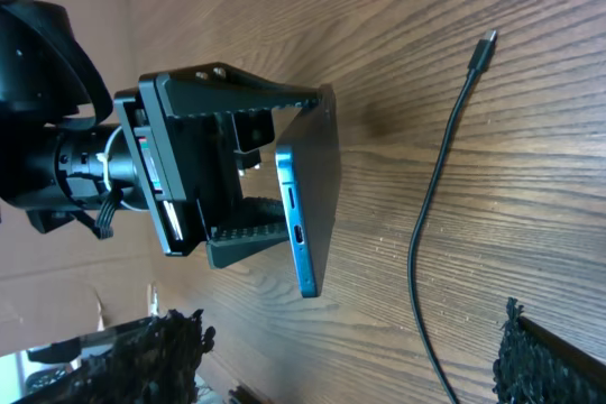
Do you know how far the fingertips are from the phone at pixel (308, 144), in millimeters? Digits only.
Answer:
94
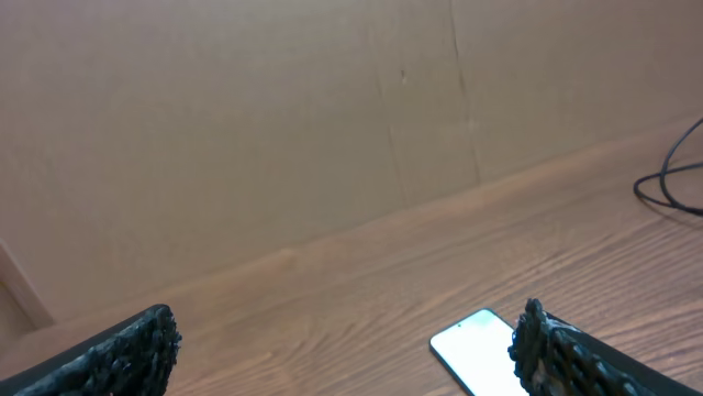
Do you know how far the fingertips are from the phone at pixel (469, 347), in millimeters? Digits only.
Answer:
289
